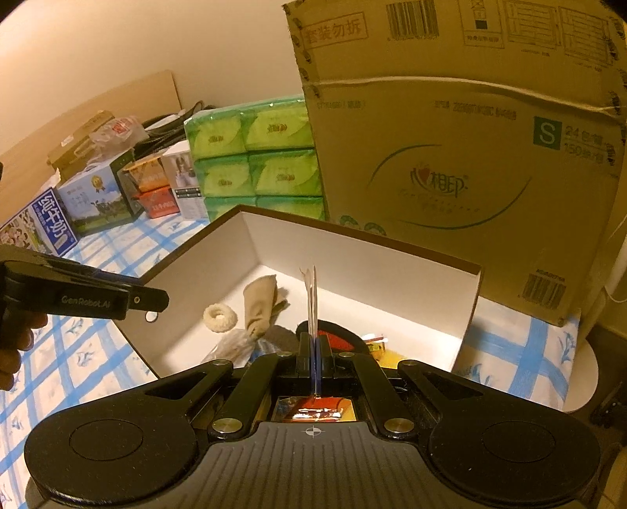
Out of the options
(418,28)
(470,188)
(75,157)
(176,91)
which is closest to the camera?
(418,28)

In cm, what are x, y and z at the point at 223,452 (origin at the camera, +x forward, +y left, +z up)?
(4.8, 1.7, -3.6)

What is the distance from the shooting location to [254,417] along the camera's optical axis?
0.061 metres

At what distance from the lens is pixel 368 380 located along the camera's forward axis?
80 millimetres

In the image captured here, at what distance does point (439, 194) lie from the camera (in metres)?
0.315

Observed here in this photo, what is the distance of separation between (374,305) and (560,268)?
24.7 cm

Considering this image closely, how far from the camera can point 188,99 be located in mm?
1444

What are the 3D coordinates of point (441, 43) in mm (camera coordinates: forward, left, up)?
(198, -124, 219)

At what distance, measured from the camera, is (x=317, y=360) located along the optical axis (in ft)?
0.339

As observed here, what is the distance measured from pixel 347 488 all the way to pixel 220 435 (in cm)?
2.9

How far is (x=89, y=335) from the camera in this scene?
1.374ft

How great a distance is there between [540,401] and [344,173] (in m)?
0.392

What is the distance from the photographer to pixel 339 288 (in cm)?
40.2

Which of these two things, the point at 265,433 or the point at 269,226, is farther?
the point at 269,226

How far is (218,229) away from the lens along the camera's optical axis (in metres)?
0.403

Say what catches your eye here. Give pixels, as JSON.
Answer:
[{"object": "thin flat red-and-white packet", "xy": [312, 302]}]

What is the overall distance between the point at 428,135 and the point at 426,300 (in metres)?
0.185

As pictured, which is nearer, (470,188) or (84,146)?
(470,188)
